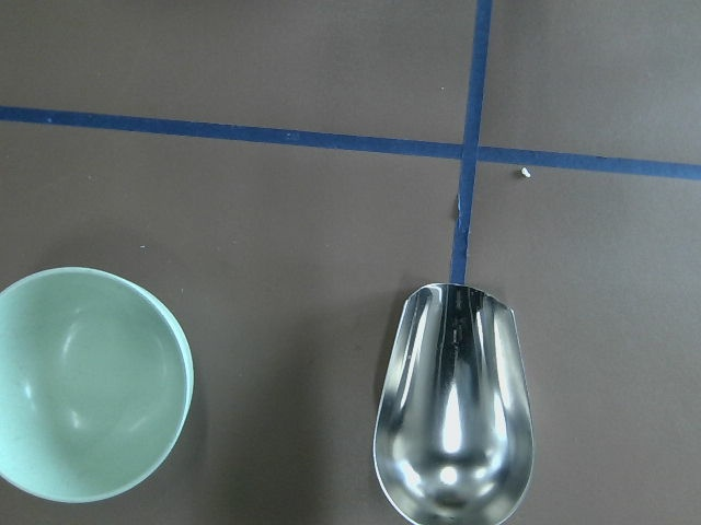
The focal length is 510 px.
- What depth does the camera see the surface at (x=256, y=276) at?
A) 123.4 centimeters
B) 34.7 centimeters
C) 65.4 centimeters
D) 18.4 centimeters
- B
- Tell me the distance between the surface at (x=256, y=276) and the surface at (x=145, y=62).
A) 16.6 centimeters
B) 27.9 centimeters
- A
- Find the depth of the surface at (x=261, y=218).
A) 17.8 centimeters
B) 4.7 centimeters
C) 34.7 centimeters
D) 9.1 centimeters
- C
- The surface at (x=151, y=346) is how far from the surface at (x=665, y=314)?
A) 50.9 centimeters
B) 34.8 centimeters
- B
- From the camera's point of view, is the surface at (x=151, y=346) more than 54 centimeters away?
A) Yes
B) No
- B
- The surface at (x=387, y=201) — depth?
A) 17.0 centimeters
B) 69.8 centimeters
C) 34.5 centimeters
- C
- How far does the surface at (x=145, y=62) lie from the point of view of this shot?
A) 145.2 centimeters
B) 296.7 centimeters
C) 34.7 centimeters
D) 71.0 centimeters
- C
